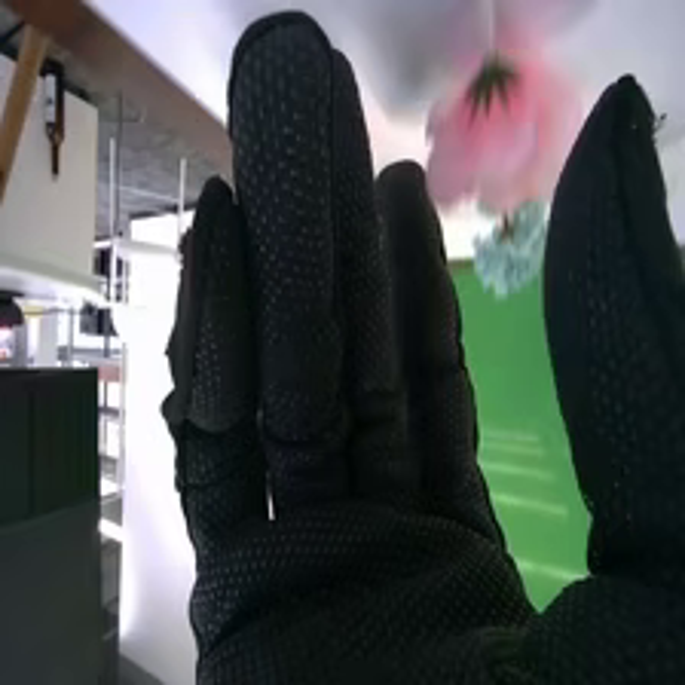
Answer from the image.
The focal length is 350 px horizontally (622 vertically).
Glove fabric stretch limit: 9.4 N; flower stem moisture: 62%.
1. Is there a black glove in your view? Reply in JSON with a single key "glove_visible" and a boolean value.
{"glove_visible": true}
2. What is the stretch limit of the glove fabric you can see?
9.4 N
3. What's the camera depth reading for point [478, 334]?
Its depth is about 46.2 inches.
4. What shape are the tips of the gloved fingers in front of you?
rounded, slightly tapered
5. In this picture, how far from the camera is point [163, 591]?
119.2 inches or so.
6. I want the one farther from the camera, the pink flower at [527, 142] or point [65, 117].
Looks like point [65, 117].
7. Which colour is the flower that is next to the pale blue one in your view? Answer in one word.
Pink
